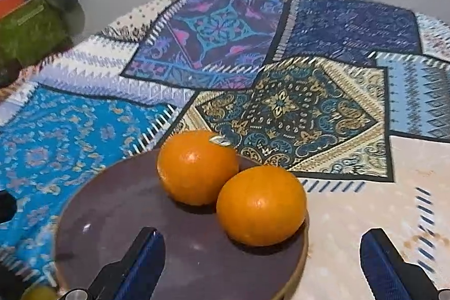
Question: If the photo were flipped horizontally, which side would the patchwork cloth located at [371, 100] be on, left or right?
Answer: left

Question: Starting from the middle of the photo, should the arm slide left or right to touch the patchwork cloth located at [371, 100]?
Answer: right

